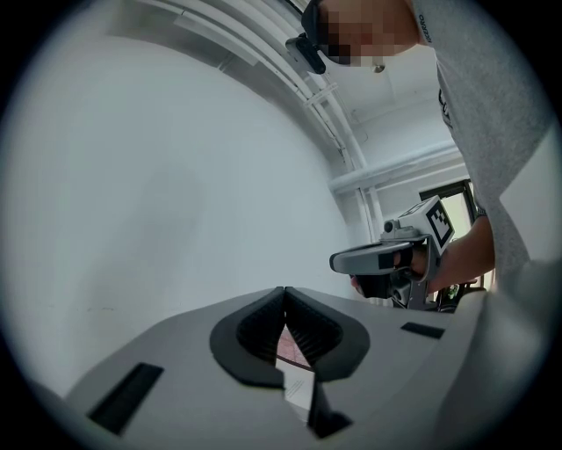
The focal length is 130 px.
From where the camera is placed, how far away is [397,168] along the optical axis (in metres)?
1.330

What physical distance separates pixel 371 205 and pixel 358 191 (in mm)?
280

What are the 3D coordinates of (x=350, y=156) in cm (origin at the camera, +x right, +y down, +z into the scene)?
(111.3, -106.5, 186.4)

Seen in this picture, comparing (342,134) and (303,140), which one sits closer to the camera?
(303,140)

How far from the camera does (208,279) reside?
44.4 cm

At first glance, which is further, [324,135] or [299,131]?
[324,135]

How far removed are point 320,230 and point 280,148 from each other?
0.819m

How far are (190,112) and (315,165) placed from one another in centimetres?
138.2

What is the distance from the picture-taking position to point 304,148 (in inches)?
55.52

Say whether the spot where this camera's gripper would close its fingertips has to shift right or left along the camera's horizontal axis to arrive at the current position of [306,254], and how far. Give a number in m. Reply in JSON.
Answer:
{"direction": "right", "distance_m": 0.174}

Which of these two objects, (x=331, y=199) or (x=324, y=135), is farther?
(x=324, y=135)

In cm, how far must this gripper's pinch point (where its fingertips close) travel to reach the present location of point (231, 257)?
49.5

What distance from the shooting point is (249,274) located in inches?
23.04

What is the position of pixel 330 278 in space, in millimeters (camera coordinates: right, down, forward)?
(473, 541, 1181)

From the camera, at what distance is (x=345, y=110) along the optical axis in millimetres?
1763

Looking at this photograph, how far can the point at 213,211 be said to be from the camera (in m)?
0.526

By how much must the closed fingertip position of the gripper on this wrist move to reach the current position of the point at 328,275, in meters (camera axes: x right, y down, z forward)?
(0.439, 0.452, 1.055)

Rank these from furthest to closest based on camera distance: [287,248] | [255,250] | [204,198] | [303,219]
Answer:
1. [303,219]
2. [287,248]
3. [255,250]
4. [204,198]

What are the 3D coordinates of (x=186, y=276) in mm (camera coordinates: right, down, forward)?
(-331, 190, 387)

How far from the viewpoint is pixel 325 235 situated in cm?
128.2

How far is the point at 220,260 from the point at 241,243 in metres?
0.122

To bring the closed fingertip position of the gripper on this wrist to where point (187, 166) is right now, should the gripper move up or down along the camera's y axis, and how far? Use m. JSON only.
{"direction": "up", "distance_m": 0.288}

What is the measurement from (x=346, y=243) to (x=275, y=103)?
6.525 feet

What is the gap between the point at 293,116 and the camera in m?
1.470

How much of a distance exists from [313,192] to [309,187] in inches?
2.63

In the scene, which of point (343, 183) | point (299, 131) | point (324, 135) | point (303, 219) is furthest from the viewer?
point (324, 135)

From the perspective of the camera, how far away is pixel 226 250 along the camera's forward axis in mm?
534
